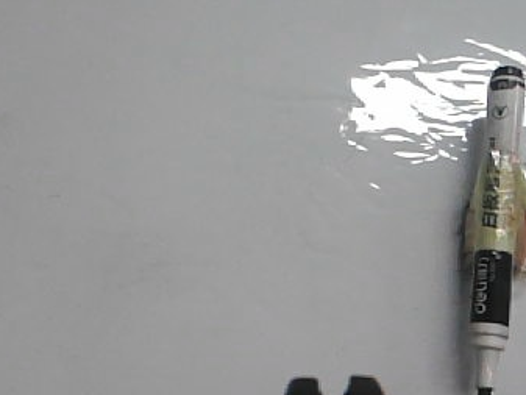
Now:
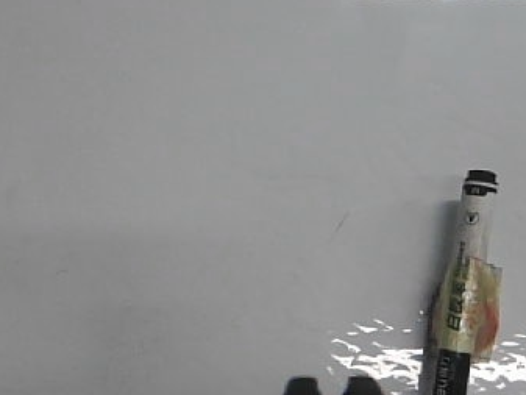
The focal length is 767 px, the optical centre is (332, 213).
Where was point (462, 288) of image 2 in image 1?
[496, 183]
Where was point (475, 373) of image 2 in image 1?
[517, 285]
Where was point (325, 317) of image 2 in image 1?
[344, 235]
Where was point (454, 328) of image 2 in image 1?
[491, 226]
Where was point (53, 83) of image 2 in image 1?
[54, 9]
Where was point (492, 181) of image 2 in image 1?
[519, 76]
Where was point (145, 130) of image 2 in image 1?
[148, 51]
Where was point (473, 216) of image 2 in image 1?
[502, 110]
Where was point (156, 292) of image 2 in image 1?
[157, 212]
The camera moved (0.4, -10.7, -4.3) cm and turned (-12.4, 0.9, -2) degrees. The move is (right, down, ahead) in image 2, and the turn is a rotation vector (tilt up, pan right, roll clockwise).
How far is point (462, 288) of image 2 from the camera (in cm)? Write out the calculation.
In image 1: (496, 183)
Lens distortion: small
With the camera's turn undone = (496, 183) rotated by (12.4, -0.9, 2) degrees = (492, 19)
Disparity in y = 19 − 288 = -269 px
Pixels from centre = 19 − 213 = -194 px
Depth = (focal length × move down − pixels from centre × move ahead) ÷ disparity = (767 × (-10.7) − (-194) × (-4.3)) ÷ (-269) = (-8206.9 − 834.2) ÷ (-269) = -9041.1 ÷ (-269) = 33.6 cm
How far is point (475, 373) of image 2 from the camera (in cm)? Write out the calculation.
In image 1: (517, 285)
Lens distortion: small
With the camera's turn undone = (517, 285) rotated by (12.4, -0.9, 2) degrees = (505, 125)
Disparity in y = 125 − 373 = -248 px
Pixels from centre = 125 − 213 = -88 px
Depth = (focal length × move down − pixels from centre × move ahead) ÷ disparity = (767 × (-10.7) − (-88) × (-4.3)) ÷ (-248) = (-8206.9 − 378.4) ÷ (-248) = -8585.3 ÷ (-248) = 34.6 cm
